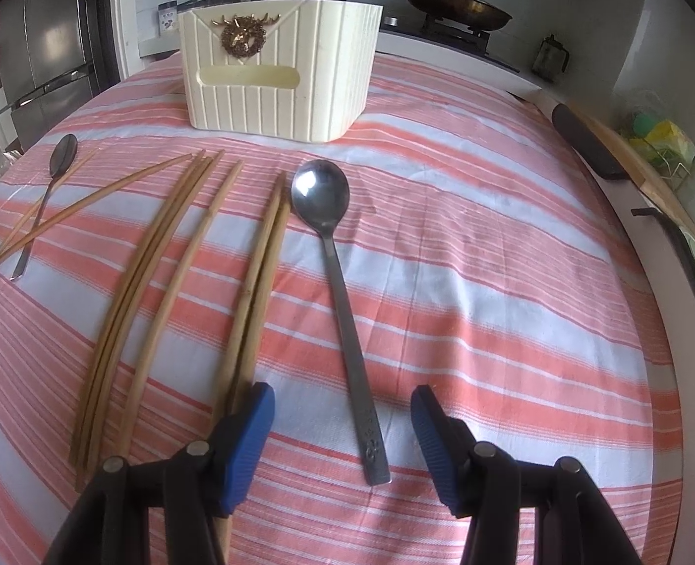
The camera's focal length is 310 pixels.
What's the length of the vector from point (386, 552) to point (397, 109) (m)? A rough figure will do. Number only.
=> 0.36
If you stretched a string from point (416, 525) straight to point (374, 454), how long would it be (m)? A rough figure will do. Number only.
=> 0.04
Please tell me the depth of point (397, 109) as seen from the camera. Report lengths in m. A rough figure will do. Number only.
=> 0.29
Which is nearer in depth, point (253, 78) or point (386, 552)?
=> point (386, 552)
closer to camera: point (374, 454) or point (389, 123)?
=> point (374, 454)
